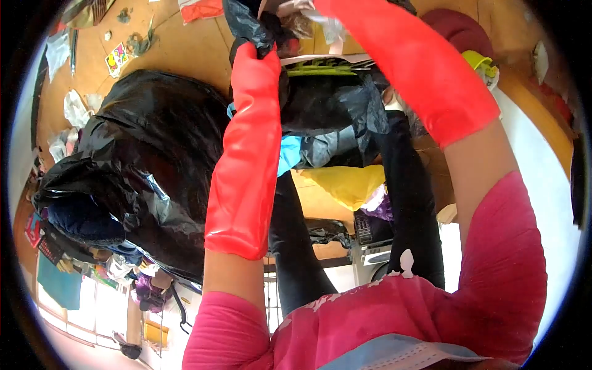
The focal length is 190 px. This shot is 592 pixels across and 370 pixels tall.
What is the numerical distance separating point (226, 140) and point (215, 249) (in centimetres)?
16.6

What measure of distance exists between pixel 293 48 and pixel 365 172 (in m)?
0.507

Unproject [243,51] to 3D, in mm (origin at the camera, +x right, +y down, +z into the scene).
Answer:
(-88, -215, 251)

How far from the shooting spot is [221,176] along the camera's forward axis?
264 millimetres

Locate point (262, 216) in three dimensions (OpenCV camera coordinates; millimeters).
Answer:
(-48, 49, 259)

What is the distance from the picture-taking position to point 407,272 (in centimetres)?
19.6

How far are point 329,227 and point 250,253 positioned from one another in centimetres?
111.6

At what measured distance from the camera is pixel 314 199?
1227 mm

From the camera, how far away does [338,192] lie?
74.1cm

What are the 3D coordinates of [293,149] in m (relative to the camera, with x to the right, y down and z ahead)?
(-0.010, -0.097, 0.576)

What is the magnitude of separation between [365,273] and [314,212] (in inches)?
24.05

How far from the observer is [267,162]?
0.859ft

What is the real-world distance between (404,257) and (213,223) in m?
0.270

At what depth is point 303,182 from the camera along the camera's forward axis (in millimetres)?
927

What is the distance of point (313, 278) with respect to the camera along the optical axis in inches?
20.48

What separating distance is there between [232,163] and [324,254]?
189.6 cm

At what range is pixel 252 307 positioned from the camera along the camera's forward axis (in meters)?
0.191

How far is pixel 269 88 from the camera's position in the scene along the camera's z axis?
0.872 ft
